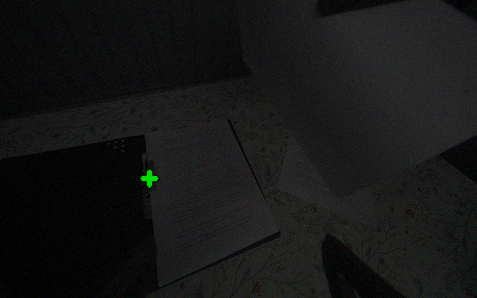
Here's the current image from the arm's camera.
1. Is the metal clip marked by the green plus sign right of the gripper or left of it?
left
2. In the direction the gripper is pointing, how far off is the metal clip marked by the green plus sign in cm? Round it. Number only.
21
